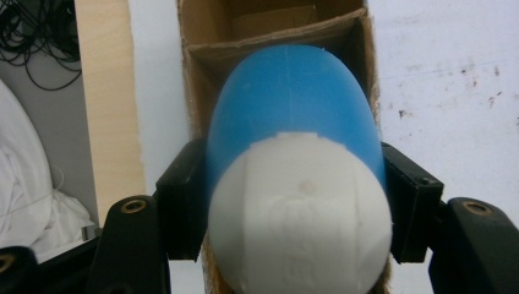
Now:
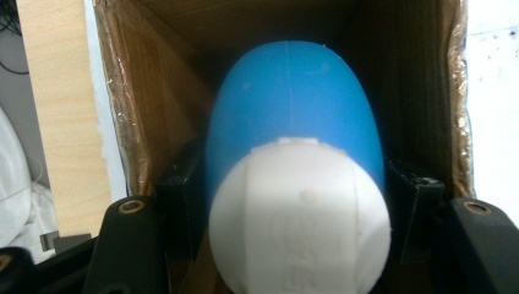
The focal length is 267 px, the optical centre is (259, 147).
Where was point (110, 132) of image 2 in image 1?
[148, 142]
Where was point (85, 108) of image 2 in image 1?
[127, 123]
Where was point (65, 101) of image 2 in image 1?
[112, 116]
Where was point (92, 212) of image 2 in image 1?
hidden
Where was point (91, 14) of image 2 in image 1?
[137, 50]
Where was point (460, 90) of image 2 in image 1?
[377, 118]
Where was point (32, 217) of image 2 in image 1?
[51, 222]
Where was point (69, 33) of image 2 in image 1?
[118, 64]
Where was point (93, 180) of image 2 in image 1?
[131, 181]
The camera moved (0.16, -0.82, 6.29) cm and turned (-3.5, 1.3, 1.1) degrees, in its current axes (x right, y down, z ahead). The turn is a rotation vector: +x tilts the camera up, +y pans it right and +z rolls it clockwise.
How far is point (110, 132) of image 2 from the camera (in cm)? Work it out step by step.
Same point in image 1: (148, 142)
Lens distortion: small
Corrected for the turn = (148, 142) rotated by (3.5, -1.3, -1.1) degrees = (140, 128)
Disparity in x = 140 - 110 = 30 px
Pixels from centre = 140 - 259 = -119 px
Depth = (focal length × move right - pixels from centre × move ahead) / disparity = (267 × 0.16 - (-119) × 6.29) / 30 = (42.72 - (-748.51)) / 30 = 791.23 / 30 = 26.4 cm
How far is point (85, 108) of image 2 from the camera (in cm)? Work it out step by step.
Same point in image 1: (127, 123)
Lens distortion: small
Corrected for the turn = (127, 123) rotated by (3.5, -1.3, -1.1) degrees = (118, 109)
Disparity in x = 118 - 85 = 33 px
Pixels from centre = 118 - 259 = -141 px
Depth = (focal length × move right - pixels from centre × move ahead) / disparity = (267 × 0.16 - (-141) × 6.29) / 33 = (42.72 - (-886.89)) / 33 = 929.61 / 33 = 28.2 cm
